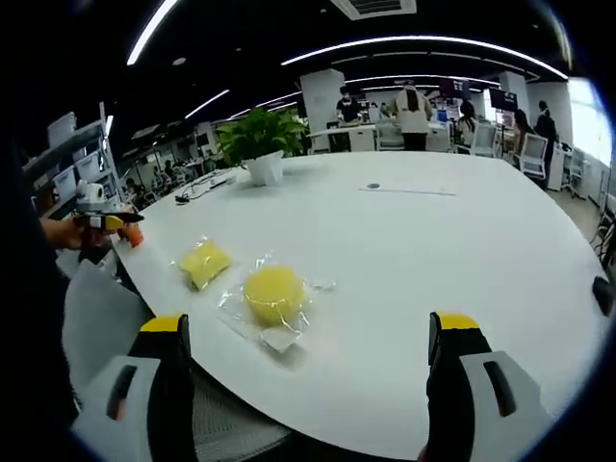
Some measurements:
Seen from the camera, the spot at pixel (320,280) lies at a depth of 29.8 cm.
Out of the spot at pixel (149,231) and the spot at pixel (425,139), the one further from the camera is the spot at pixel (425,139).
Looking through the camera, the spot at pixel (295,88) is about 468.2 cm away.
